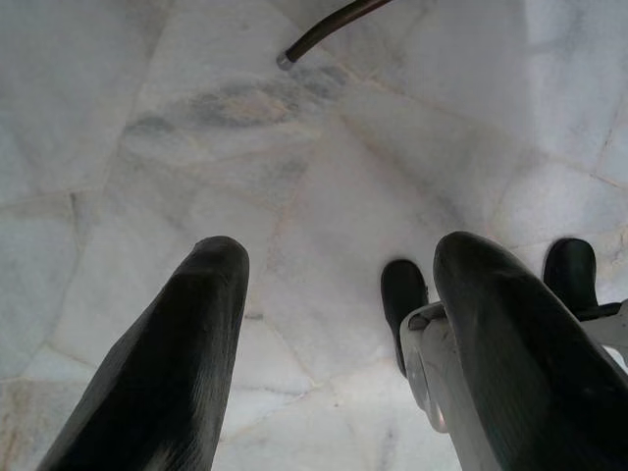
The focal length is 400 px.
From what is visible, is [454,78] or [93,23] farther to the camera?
[93,23]

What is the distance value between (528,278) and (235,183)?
0.627 meters

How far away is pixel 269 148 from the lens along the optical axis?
0.661 metres

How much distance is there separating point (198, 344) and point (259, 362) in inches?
25.39

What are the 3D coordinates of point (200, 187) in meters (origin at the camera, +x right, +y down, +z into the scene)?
(-0.194, -0.078, 0.676)

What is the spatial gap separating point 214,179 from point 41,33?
48.0 cm

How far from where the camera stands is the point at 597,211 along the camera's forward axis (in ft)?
2.022

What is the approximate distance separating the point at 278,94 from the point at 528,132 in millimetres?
410

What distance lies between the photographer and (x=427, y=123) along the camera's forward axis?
2.083 feet

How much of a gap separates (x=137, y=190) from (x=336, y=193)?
1.124 feet

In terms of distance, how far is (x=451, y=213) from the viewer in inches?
24.98

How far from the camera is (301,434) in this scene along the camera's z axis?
26.25 inches

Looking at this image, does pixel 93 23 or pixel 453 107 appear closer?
pixel 453 107

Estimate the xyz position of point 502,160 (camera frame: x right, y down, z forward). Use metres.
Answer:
(0.294, -0.116, 0.625)

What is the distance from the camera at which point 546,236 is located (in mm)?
624

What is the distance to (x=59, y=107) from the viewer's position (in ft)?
2.433

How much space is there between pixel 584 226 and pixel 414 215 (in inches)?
10.36

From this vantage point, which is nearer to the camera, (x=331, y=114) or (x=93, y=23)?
(x=331, y=114)

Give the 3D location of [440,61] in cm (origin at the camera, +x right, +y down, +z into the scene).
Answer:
(20.4, -28.3, 65.0)

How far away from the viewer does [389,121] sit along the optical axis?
0.638 metres

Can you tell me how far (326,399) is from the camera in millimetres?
661
